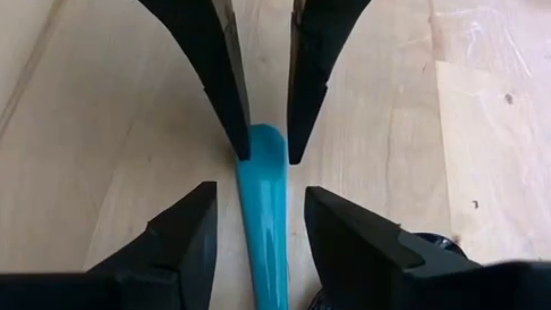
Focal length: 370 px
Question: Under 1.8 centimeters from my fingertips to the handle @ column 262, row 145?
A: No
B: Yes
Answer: A

